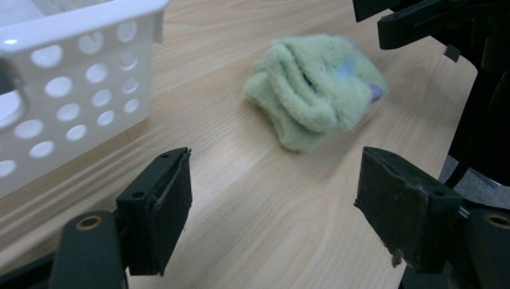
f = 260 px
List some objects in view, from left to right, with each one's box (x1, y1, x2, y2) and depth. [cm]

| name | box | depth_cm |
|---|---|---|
| white plastic basket | [0, 0, 170, 197] | 9.9 |
| green towel | [244, 35, 389, 152] | 16.1 |

